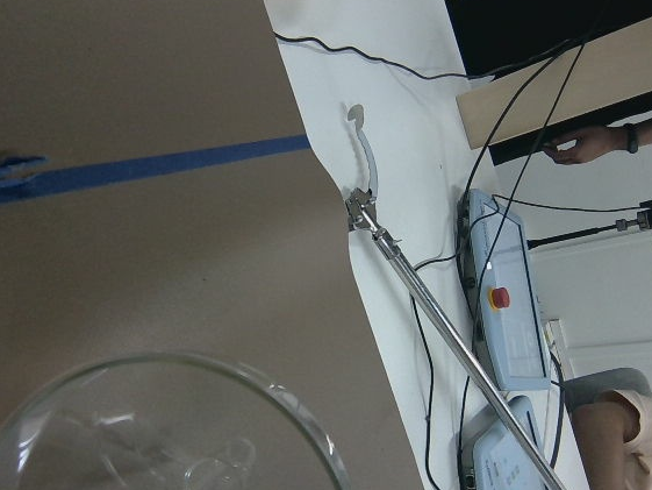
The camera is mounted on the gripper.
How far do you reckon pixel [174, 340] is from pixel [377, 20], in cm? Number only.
61.1
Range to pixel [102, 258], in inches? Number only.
9.0
